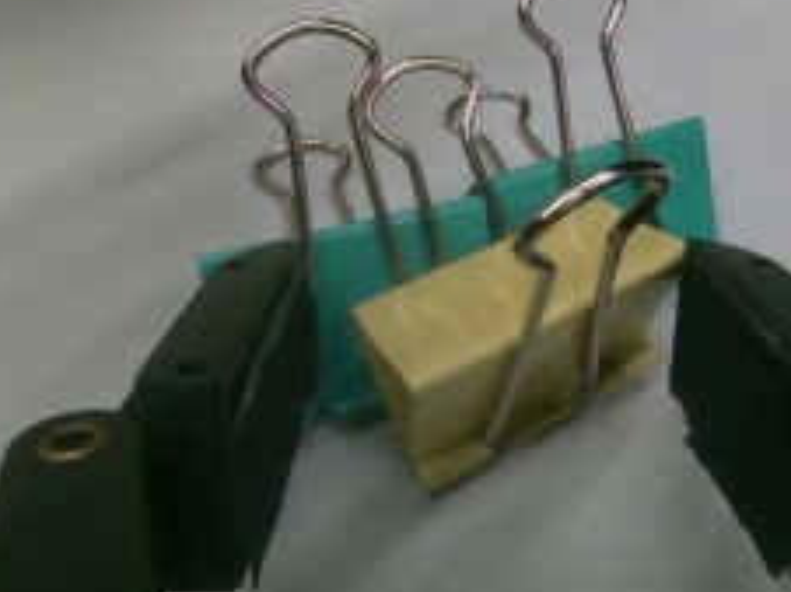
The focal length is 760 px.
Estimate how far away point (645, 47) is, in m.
0.170
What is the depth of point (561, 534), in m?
0.110
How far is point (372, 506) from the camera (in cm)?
11.0
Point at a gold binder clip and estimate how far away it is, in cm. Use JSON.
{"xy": [512, 331], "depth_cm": 8.6}
